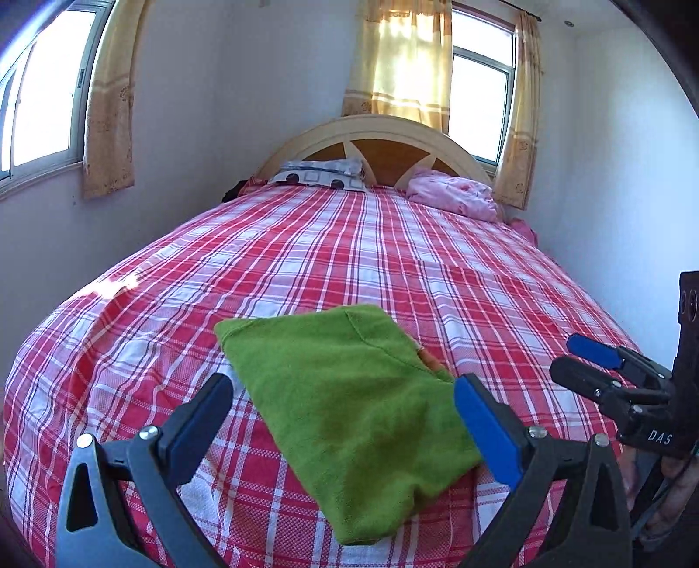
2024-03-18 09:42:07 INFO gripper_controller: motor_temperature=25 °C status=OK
**the depth at the spot at 221,509? I need it in metres. Leave out the unit.**
0.15

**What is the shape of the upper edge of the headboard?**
A rounded arch

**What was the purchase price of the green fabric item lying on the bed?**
The purchase price of the green fabric item cannot be determined from the photo.

**The headboard located at 376,131 nearer to the lens than the red plaid bedspread located at 437,262?**
no

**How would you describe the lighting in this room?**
The room is brightly lit by daylight entering through the windows.

**For this image, determine the depth of the green garment located at 350,411. I need it in metres. Leave out the unit.**
0.21

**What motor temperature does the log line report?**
25 °C

